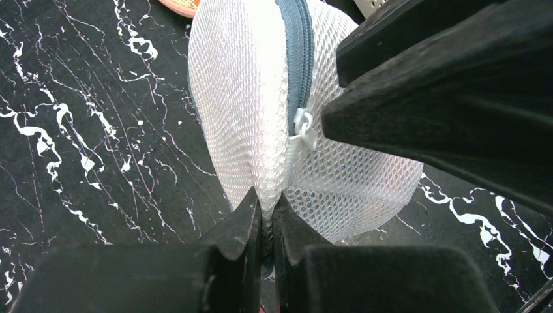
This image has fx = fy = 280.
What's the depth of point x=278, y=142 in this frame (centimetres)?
About 10.1cm.

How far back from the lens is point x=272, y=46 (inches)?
That's 3.8in.

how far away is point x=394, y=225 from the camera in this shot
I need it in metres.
Point x=394, y=225 sits about 0.322m away.

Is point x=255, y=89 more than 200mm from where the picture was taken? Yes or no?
no

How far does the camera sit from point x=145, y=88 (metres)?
Roughly 0.348m.

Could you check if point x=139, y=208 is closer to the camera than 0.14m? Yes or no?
no

